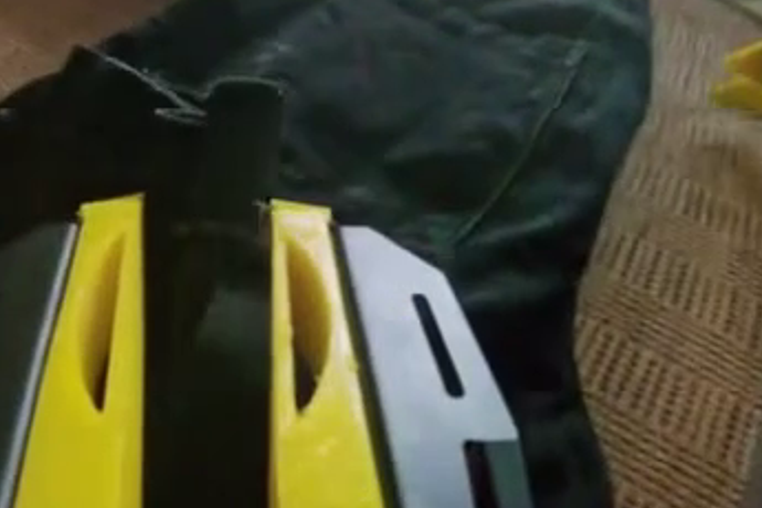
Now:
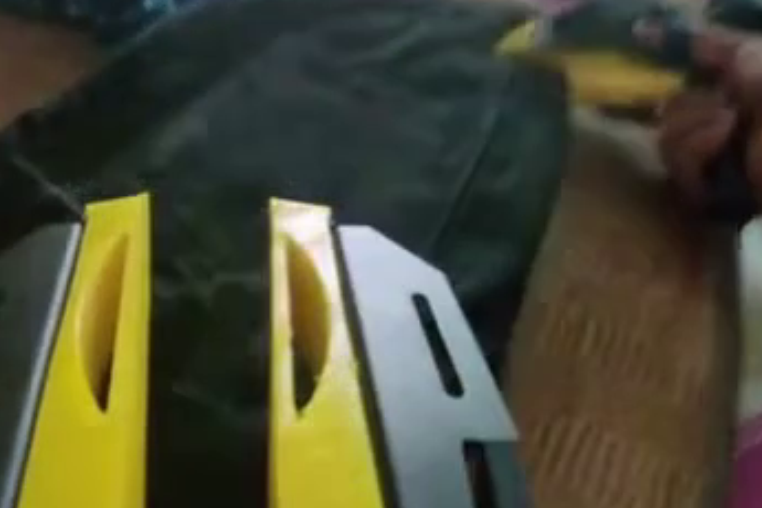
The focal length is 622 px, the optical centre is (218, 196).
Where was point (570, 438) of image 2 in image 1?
[638, 367]
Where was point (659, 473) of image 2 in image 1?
[721, 409]
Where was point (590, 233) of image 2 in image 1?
[667, 171]
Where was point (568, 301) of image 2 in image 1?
[642, 236]
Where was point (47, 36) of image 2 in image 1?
out of view
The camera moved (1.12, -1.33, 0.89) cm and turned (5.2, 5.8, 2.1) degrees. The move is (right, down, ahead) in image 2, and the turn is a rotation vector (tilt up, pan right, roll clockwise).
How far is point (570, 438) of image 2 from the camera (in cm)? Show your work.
In image 1: (638, 367)
Lens distortion: too large to triangulate
Depth ≈ 21.4 cm
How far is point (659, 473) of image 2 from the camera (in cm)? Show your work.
In image 1: (721, 409)
Lens distortion: too large to triangulate
Depth ≈ 19.8 cm
